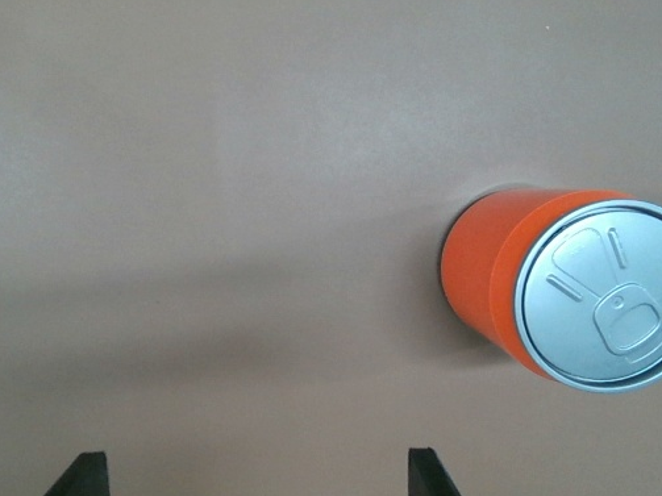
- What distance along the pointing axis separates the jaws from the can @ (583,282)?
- approximately 26.2 centimetres
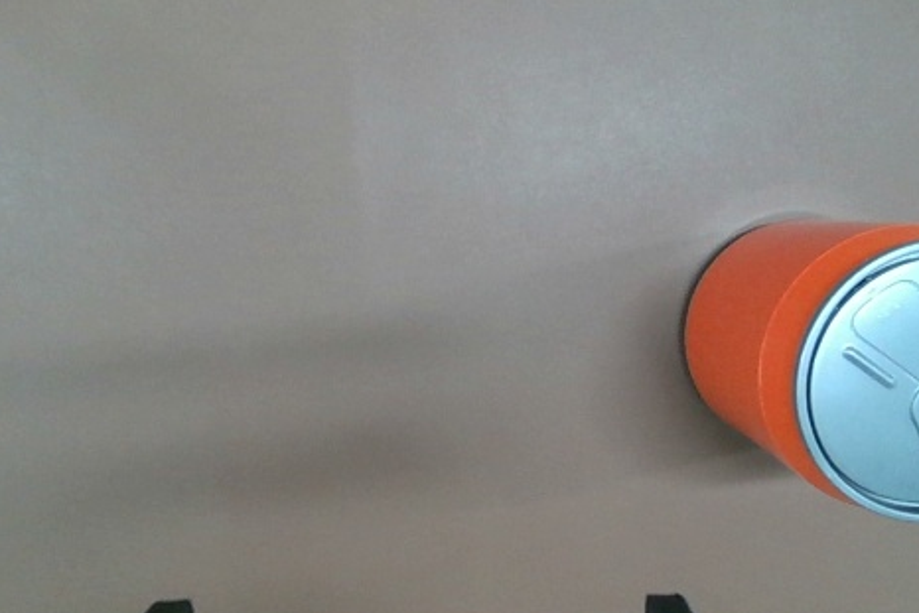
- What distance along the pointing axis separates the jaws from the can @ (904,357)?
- approximately 27.0 centimetres
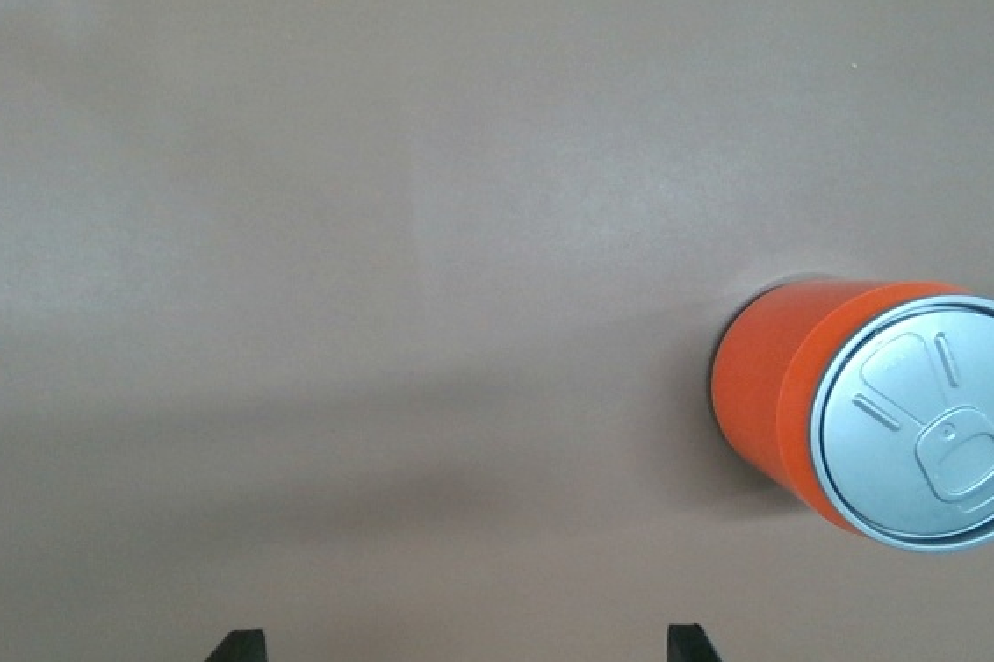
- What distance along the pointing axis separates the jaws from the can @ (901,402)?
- approximately 26.3 centimetres
